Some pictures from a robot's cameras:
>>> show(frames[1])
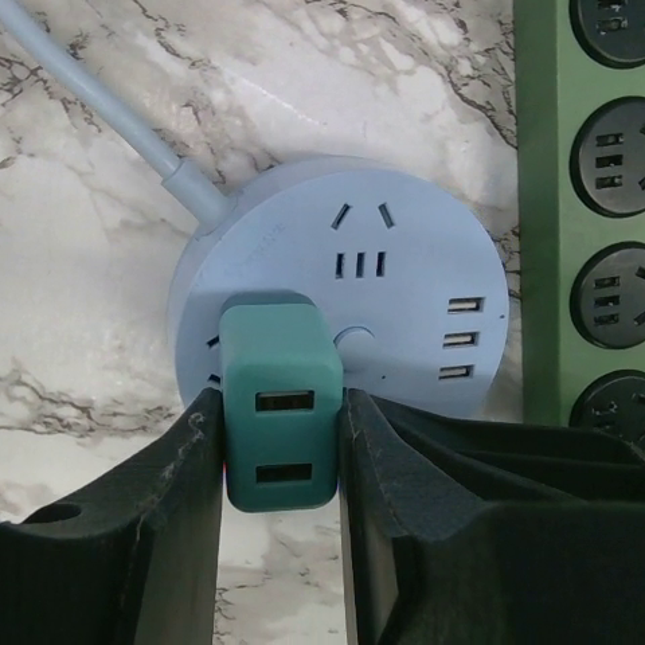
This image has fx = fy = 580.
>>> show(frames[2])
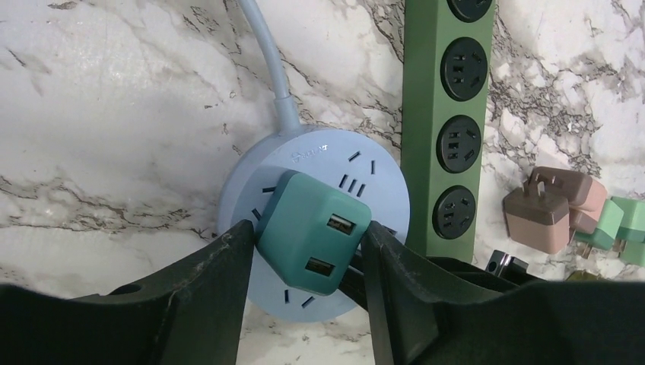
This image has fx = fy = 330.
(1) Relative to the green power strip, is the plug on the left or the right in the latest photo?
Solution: left
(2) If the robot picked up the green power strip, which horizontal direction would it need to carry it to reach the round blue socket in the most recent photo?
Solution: left
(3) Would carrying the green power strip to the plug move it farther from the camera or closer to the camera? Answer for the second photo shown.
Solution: closer
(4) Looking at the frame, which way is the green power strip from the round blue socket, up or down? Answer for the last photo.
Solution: up
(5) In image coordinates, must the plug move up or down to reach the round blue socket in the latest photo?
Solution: up
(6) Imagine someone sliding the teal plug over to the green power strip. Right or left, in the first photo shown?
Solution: right
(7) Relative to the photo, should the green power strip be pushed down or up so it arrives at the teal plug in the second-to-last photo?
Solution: down
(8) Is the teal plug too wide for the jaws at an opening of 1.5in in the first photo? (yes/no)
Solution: no
